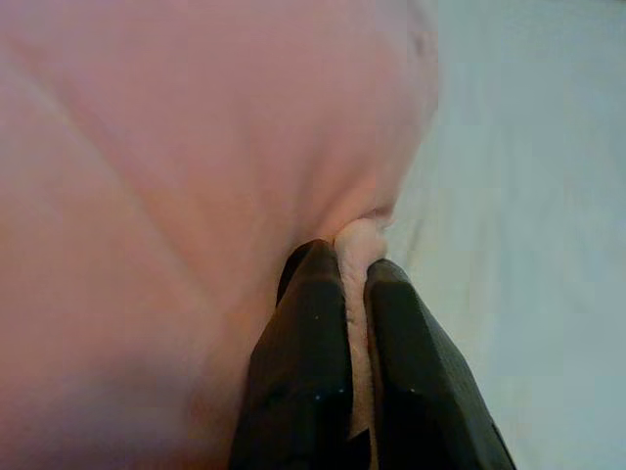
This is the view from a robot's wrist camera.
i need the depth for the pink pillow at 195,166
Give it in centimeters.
7.9 centimeters.
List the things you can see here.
Pink pillow-like fabric item, black gripper fingers, pale surface
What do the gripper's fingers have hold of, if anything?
The gripper is pinching the edge of a soft pink fabric item that looks like a pillow.
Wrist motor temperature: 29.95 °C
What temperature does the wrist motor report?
29.95 °C
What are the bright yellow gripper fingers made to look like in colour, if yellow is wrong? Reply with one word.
Black
